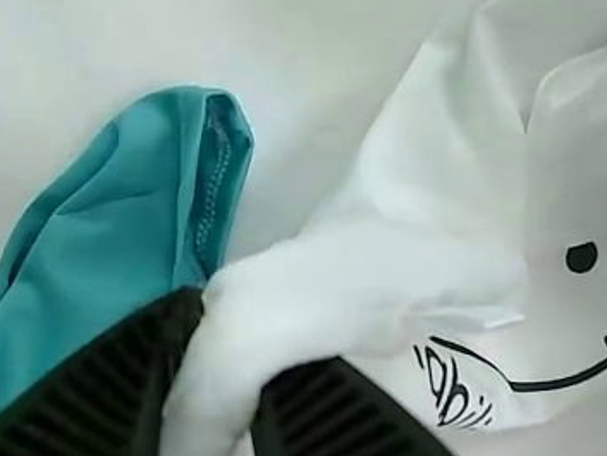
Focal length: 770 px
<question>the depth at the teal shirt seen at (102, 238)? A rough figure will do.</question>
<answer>26 centimeters</answer>
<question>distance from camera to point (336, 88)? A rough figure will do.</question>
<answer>26 centimeters</answer>
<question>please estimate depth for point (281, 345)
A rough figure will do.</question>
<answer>12 centimeters</answer>
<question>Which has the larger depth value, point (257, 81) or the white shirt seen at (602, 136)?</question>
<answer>Point (257, 81)</answer>
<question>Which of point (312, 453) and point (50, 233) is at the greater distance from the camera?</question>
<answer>Point (50, 233)</answer>
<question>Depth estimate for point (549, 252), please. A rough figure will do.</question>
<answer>23 centimeters</answer>
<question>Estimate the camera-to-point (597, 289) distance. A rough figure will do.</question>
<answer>24 centimeters</answer>
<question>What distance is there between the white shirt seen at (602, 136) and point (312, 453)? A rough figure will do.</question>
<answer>16 centimeters</answer>
